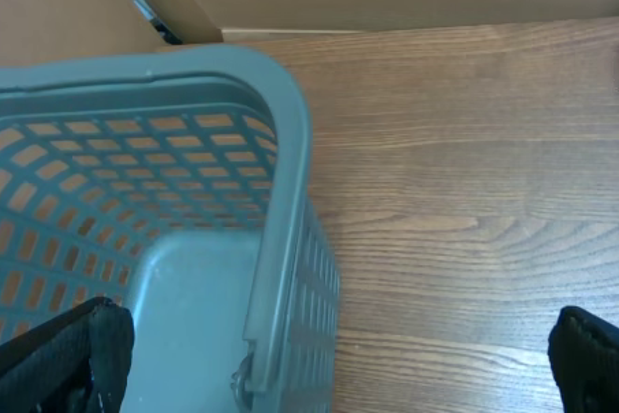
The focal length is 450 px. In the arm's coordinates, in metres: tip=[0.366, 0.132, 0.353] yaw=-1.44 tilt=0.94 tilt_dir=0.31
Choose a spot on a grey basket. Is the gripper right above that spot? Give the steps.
Grey basket: at (103, 178)
Going straight down, the gripper lands at: (421, 377)
Error right in the picture: about -0.258 m
Error up in the picture: about 0.153 m
Picture right, in the arm's axes = (cos(yaw), sin(yaw)) = (cos(-1.44), sin(-1.44)) = (0.130, -0.991)
Picture up, in the arm's axes = (-sin(yaw), cos(yaw)) = (0.991, 0.130)
Move = error right * picture right + error up * picture up = -0.258 * (0.130, -0.991) + 0.153 * (0.991, 0.130) = (0.118, 0.276) m
New position = tip + move = (0.366, 0.132) + (0.118, 0.276) = (0.484, 0.408) m
Length of the move = sqrt(0.118^2 + 0.276^2) = 0.300 m
Lined up (within 0.02 m)? 0.300 >= 0.02, so no
